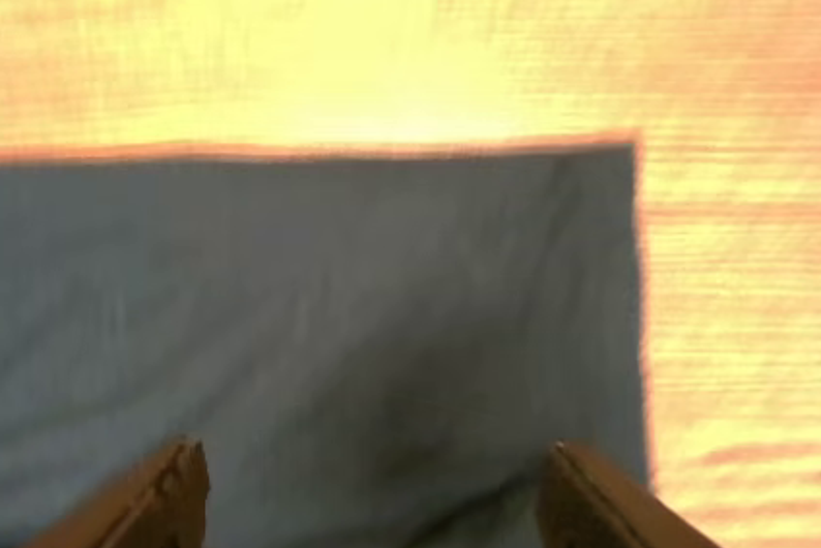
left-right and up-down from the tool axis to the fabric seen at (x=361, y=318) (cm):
left: 0.4, then down: 5.7
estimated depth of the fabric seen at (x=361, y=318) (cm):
24.3
